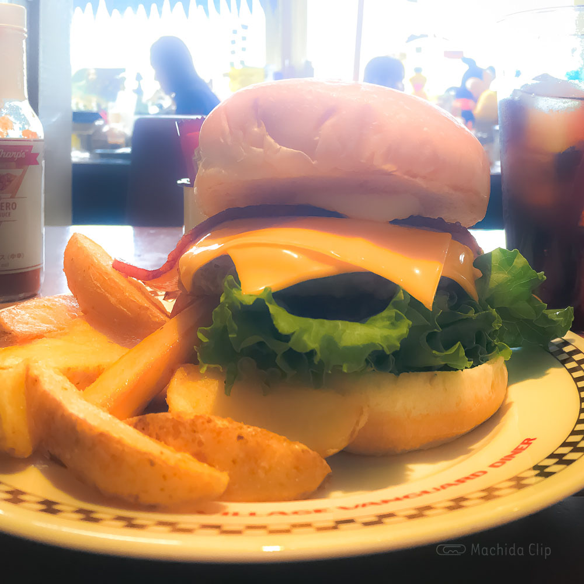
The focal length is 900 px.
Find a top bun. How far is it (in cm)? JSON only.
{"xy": [341, 153], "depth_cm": 30.7}
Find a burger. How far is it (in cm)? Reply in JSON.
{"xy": [350, 268], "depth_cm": 29.2}
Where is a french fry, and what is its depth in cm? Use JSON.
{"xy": [114, 448], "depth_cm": 24.2}
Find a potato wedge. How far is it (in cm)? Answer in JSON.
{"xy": [240, 455], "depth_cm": 25.4}
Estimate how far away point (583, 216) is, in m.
0.41
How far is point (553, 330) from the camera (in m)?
0.37
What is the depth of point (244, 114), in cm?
31.8
